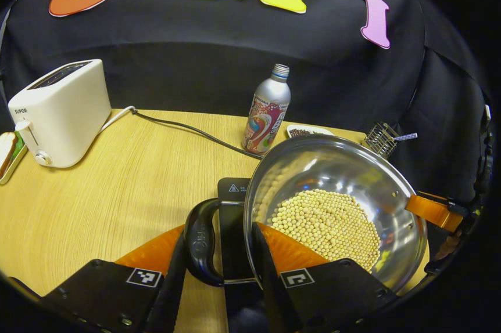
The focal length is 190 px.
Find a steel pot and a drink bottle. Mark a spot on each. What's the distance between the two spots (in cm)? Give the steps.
Steel pot: at (338, 204), depth ≈ 21.5 cm
Drink bottle: at (268, 111), depth ≈ 27.5 cm
Gap in the image plane ≈ 17.8 cm
Depth gap = 27.5 − 21.5 = 6.0 cm
Distance = √(gap in the image plane² + depth gap²) = √(17.8² + 6.0²) = 18.8 cm
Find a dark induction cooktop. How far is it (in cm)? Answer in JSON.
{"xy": [233, 193], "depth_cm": 20.8}
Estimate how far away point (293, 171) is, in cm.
22.3
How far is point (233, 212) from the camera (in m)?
0.187
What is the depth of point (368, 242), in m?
0.164
